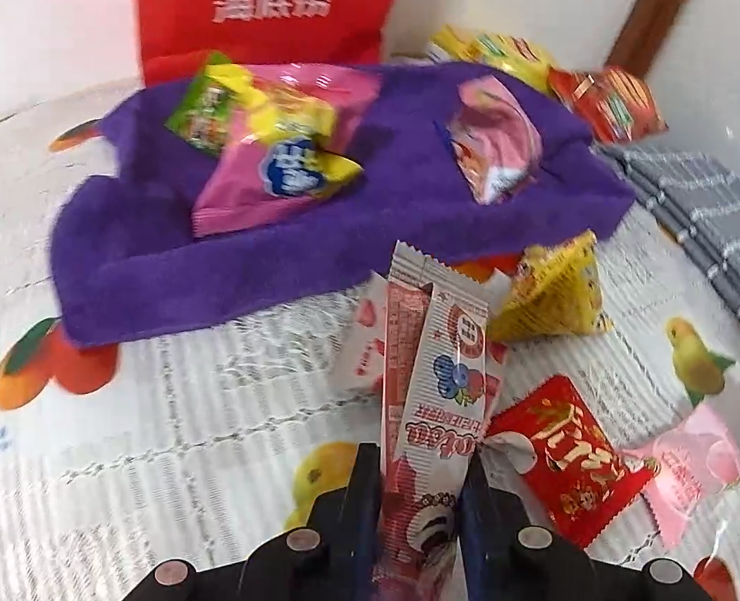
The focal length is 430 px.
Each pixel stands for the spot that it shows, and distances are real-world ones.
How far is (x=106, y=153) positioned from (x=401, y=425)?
0.316 m

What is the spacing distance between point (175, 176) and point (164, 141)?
38 millimetres

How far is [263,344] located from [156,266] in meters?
0.061

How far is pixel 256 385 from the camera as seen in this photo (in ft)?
0.597

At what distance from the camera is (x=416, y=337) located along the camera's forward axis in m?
0.112

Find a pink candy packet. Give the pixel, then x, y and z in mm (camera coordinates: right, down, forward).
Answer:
[691,471], at (152, 78, 152)

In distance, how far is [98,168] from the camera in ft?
0.877

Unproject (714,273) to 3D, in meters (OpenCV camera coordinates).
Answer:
(0.291, -0.032, 0.283)

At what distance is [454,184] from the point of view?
0.290m

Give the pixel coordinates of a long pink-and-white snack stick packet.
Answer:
[434, 393]

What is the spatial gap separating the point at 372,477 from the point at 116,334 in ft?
0.487

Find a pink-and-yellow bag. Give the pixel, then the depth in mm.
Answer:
(275, 160), 211 mm

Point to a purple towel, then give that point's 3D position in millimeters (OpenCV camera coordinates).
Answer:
(297, 252), at (-33, -22, 195)

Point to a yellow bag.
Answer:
[554,298]

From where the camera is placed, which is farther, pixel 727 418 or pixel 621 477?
pixel 727 418

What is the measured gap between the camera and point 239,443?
0.164 m

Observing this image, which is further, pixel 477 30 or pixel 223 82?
pixel 477 30

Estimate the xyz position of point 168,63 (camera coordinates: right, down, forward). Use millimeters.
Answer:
(-174, -205, 300)

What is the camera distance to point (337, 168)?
0.246m

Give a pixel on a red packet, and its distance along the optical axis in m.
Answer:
(564, 456), 0.156 m

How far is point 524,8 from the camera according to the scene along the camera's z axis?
478 mm

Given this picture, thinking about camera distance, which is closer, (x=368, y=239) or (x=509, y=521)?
(x=509, y=521)

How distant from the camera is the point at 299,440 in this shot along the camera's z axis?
169 millimetres
